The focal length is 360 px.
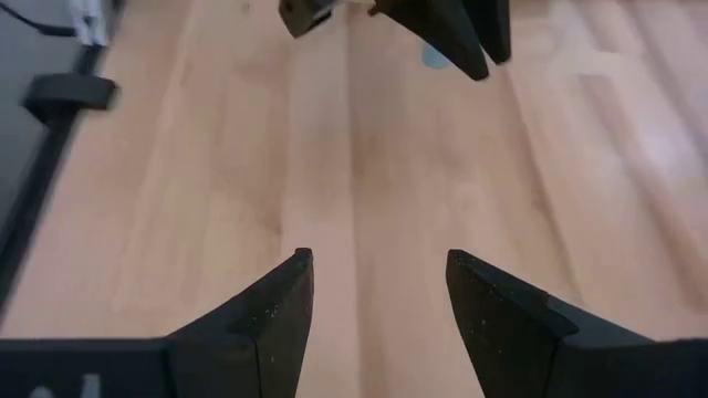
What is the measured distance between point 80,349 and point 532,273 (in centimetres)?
23.7

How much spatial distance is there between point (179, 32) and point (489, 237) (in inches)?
11.51

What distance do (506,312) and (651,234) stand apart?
0.239 m

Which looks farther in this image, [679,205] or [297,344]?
[679,205]

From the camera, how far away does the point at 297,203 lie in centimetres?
23.5

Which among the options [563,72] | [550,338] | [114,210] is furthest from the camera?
[563,72]

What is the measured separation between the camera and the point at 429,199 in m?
0.243

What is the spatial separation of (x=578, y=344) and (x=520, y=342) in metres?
0.014

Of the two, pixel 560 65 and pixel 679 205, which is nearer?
pixel 679 205

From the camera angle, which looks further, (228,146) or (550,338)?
(228,146)

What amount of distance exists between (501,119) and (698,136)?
0.524ft

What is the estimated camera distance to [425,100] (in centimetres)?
28.2

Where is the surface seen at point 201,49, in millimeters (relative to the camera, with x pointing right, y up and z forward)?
(-122, 123, 292)

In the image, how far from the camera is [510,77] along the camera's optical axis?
29.9cm

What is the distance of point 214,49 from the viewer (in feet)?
0.960

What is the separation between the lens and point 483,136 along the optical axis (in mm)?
270

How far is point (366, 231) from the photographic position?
0.230m

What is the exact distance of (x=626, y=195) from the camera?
254mm

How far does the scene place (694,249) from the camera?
0.239 meters

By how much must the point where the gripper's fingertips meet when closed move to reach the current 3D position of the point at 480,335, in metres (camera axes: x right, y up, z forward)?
(0.020, -0.014, -0.024)

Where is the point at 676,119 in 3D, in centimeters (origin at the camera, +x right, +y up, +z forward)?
(26.4, 6.5, 29.1)

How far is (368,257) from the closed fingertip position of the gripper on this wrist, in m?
0.114

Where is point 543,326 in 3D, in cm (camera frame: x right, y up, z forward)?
(3.3, -2.2, 6.2)

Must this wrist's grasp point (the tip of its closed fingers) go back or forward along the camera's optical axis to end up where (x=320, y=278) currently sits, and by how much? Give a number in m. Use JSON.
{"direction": "forward", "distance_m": 0.106}

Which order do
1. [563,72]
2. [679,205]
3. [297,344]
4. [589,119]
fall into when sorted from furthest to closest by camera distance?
[563,72] > [589,119] > [679,205] > [297,344]

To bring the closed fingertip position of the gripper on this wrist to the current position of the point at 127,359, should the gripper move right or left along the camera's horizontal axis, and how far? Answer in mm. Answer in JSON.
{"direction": "left", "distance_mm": 32}

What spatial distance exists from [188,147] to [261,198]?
2.62 inches
